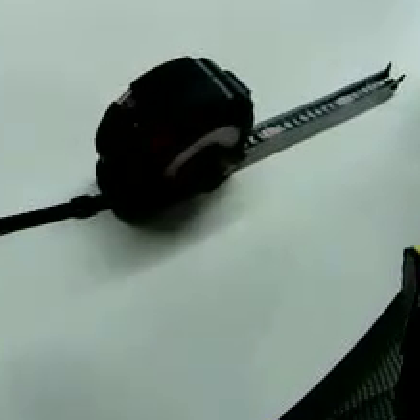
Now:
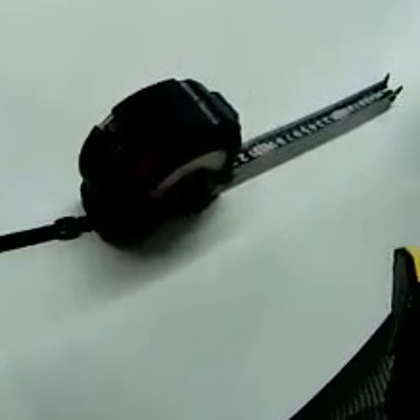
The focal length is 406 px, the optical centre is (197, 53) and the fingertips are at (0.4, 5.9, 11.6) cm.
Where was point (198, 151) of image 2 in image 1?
[213, 125]
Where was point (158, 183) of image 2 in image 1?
[172, 159]
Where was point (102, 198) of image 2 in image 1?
[117, 175]
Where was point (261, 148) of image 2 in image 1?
[270, 131]
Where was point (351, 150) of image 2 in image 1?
[357, 135]
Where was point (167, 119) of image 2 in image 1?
[183, 95]
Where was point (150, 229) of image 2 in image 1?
[164, 206]
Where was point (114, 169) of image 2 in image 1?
[129, 146]
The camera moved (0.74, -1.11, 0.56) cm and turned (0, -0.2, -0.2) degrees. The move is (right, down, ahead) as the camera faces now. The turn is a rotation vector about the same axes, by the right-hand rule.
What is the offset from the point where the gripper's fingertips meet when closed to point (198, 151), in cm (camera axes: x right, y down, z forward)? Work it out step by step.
Same point in image 1: (213, 125)
Lens distortion: small
Corrected for the turn = (213, 125) rotated by (0, 0.2, 0.2) degrees = (214, 125)
Shift in y = 125 - 151 = -26 px
Pixels from centre = 125 - 53 = 72 px
Depth = (focal length * move down - pixels from centre * move ahead) / shift = (406 * (-1.11) - 72 * 0.56) / (-26) = (-450.66 - 40.32) / (-26) = -490.98 / (-26) = 18.9 cm
Right of the camera = (x - centre x) * depth / focal length = (198 - 197) * 18.9 / 406 = 0.0 cm
Down from the camera = (y - centre y) * depth / focal length = (151 - 53) * 18.9 / 406 = 4.6 cm
Offset = (right, down, depth) - fingertips = (0.0, 4.6, 18.9) - (0.4, 5.9, 11.6) = (-0.4, -1.3, 7.3) cm
If I closed now, would that point be between the fingertips? no
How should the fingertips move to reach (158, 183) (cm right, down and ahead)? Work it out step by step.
Same point in image 1: (172, 159)
Lens distortion: too large to triangulate
Depth by eye ~ 17.7 cm
Right of the camera ~ -1.8 cm
Down from the camera ~ 5.9 cm
Offset = (right, down, depth) - fingertips = (-1.8, 5.9, 17.7) - (0.4, 5.9, 11.6) = (-2.2, 0.0, 6.1) cm
If I closed now, would that point be between the fingertips? no
